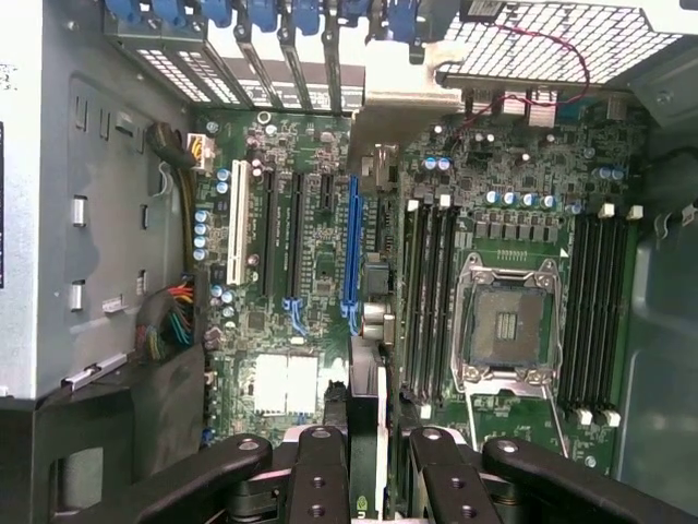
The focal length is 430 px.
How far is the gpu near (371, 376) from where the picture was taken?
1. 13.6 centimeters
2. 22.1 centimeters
1.
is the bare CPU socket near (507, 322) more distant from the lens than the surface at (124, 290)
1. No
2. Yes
2.
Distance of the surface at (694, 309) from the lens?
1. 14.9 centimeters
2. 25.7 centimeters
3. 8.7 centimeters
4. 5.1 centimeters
2.
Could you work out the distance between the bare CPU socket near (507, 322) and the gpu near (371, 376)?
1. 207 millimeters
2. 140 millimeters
1.
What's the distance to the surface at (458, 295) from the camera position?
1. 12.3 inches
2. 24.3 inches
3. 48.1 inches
1.
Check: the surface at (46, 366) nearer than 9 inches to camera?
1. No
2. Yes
2.
